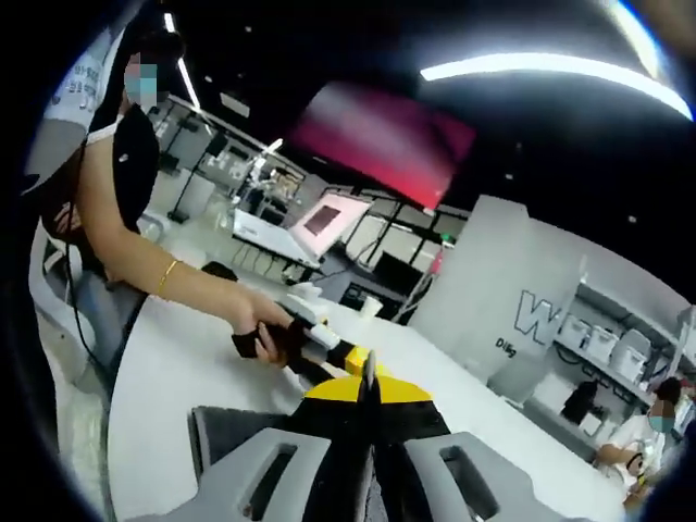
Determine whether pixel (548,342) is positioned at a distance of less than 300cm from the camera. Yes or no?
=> Yes.
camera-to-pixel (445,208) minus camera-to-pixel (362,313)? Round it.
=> Approximately 343cm.
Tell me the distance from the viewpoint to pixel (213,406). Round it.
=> Approximately 19cm.
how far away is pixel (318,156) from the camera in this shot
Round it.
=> Approximately 72cm.
